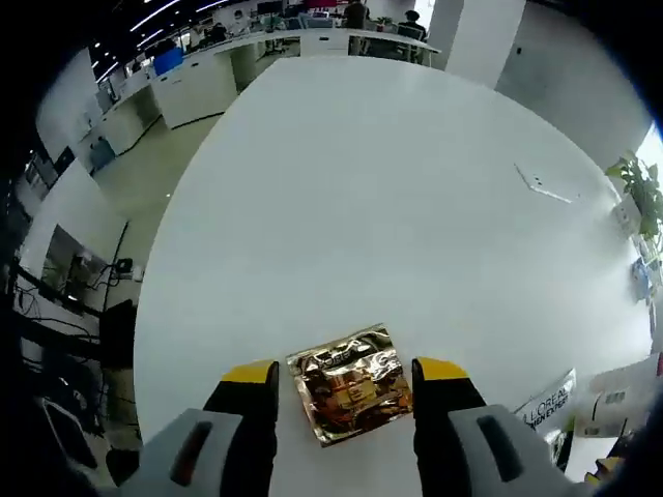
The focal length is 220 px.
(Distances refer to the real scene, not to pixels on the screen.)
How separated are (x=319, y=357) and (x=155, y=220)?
1610mm

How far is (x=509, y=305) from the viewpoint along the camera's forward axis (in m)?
0.137

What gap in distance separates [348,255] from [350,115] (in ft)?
0.675

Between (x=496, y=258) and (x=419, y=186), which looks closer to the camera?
(x=496, y=258)

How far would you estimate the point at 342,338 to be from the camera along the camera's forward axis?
0.128 m

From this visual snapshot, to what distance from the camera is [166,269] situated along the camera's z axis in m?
0.142

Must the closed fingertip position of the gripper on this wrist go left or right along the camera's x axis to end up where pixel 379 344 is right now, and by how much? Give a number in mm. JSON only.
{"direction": "right", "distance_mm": 26}

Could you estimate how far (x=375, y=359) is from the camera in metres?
0.122

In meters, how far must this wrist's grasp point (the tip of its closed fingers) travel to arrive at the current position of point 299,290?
0.043

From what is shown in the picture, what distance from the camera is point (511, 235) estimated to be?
0.167 m

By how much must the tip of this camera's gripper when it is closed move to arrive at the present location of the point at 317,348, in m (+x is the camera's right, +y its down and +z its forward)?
(-0.012, 0.002, 0.000)

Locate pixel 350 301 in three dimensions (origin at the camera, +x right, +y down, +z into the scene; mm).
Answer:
(6, 26, 138)

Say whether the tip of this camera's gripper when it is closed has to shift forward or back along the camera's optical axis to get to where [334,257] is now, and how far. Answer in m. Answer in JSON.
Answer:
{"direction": "forward", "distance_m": 0.027}

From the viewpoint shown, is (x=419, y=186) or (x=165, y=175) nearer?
(x=419, y=186)

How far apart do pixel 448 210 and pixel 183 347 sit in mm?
241

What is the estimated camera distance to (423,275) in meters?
0.147

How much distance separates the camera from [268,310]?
0.134 metres

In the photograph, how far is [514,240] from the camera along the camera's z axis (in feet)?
0.542

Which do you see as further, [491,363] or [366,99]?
[366,99]

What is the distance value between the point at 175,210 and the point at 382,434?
0.256m

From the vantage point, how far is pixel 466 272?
149 mm

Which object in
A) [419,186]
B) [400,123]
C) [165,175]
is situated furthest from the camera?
[165,175]

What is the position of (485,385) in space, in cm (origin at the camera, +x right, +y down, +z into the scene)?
(10.3, 8.8, 11.2)

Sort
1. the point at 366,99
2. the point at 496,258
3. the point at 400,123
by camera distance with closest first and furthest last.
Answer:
the point at 496,258, the point at 400,123, the point at 366,99

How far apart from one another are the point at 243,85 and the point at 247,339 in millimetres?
2939

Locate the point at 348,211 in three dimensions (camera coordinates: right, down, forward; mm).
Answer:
(6, -39, 168)

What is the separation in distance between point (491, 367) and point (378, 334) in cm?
9.2
